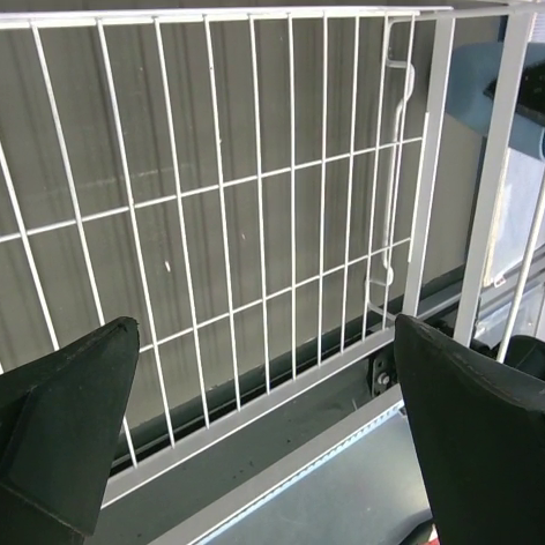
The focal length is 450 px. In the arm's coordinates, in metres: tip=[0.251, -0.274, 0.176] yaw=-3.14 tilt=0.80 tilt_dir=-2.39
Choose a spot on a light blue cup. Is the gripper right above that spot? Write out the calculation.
Light blue cup: at (475, 65)
Where the gripper would land: (105, 226)
Offset right in the image ≈ 0.283 m
Offset up in the image ≈ 0.096 m
Image right, in the arm's axes = (cos(yaw), sin(yaw)) = (cos(-3.14), sin(-3.14)) = (-1.000, -0.002)
Image up, in the arm's axes = (-sin(yaw), cos(yaw)) = (0.002, -1.000)
Move = offset right · image right + offset up · image up = 0.283 · (-1.000, -0.002) + 0.096 · (0.002, -1.000) = (-0.283, -0.097) m
Target = tip + move = (0.251, -0.274) + (-0.283, -0.097) = (-0.032, -0.371) m
Distance to move = √((-0.283)² + (-0.097)²) = 0.299 m
Lined up (within 0.02 m)? 0.299 ≥ 0.02, so no
